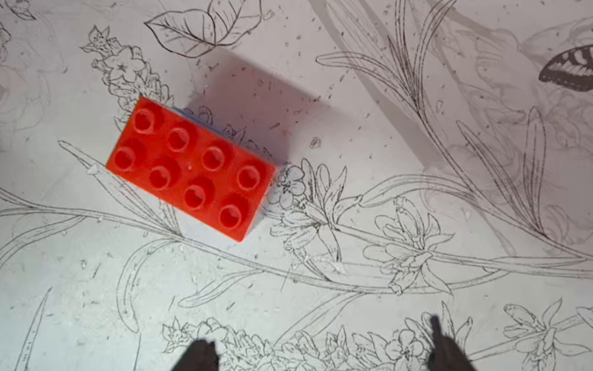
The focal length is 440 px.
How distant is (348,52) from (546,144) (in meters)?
0.116

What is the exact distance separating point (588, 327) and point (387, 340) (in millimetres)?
104

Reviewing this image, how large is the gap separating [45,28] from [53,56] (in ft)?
0.051

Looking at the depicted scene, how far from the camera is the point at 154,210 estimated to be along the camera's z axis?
9.75 inches

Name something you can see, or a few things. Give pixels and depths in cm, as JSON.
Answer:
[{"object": "red brick", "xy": [193, 168], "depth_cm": 18.5}]

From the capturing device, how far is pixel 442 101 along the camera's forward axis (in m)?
0.232

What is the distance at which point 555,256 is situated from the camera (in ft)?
0.766

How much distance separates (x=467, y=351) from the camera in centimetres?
24.0

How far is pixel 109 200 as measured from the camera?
249 millimetres

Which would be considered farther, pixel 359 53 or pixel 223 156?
pixel 359 53

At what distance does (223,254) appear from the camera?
0.246m

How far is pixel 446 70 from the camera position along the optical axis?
0.231 meters

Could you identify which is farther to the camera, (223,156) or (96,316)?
(96,316)

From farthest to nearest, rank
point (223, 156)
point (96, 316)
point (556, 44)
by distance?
point (96, 316) → point (556, 44) → point (223, 156)

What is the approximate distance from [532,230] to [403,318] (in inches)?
3.15

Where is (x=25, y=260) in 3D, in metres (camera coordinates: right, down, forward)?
(-0.144, 0.035, 0.255)

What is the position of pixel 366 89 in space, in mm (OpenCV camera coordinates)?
(39, -50, 235)

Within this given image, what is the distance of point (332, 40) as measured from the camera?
234 mm
